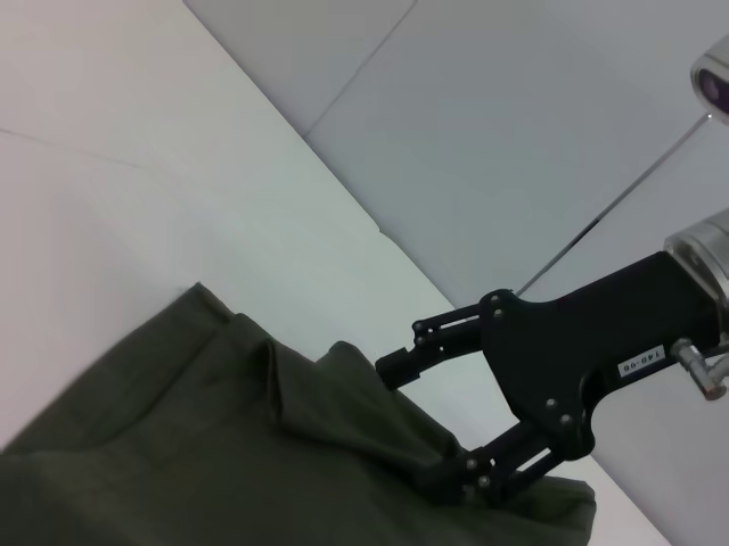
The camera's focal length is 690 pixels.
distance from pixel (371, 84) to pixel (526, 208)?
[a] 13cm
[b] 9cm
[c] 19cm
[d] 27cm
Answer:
d
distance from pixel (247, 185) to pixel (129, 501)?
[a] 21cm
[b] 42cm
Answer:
b
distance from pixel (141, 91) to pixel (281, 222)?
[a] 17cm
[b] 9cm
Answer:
a
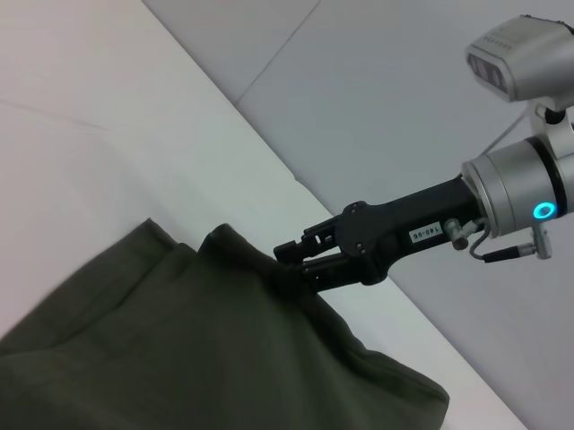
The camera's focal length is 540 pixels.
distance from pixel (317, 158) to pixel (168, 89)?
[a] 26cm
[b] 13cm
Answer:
a
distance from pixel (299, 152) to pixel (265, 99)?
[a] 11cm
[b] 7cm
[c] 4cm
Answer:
a
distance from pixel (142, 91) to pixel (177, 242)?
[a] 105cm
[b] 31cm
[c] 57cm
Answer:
b
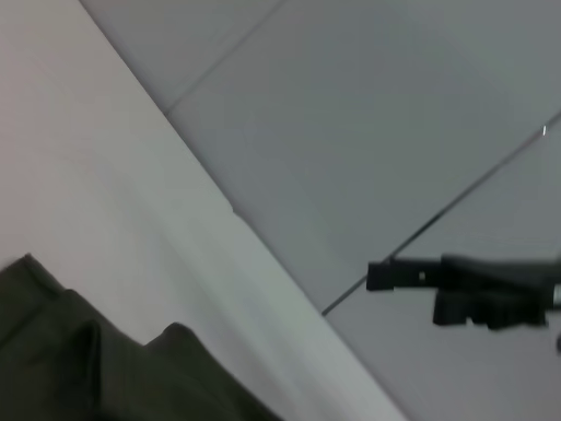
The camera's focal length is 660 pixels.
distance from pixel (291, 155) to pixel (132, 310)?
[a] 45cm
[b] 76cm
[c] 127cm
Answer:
a
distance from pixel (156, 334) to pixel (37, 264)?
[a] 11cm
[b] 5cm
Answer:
a
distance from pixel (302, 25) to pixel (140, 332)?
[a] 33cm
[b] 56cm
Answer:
b
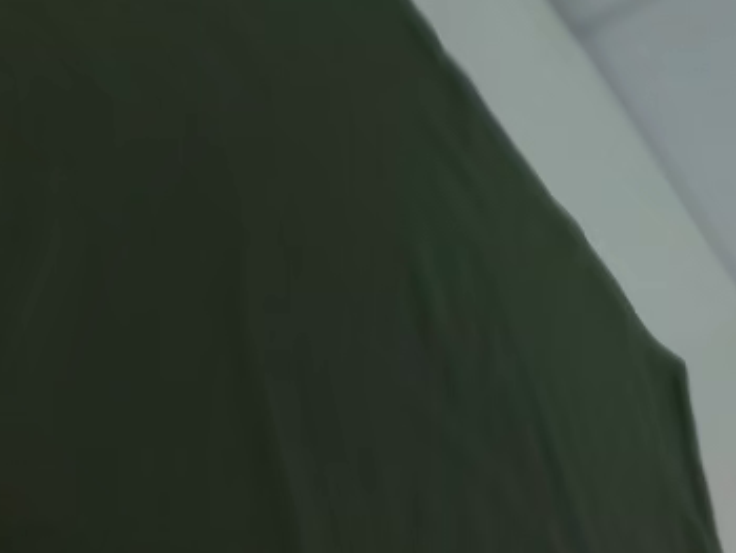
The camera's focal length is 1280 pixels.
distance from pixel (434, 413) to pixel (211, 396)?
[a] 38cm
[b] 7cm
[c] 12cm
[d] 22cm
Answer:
c
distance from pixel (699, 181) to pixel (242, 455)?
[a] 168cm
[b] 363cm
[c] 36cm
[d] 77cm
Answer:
d
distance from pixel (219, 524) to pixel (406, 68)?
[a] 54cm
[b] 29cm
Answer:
b
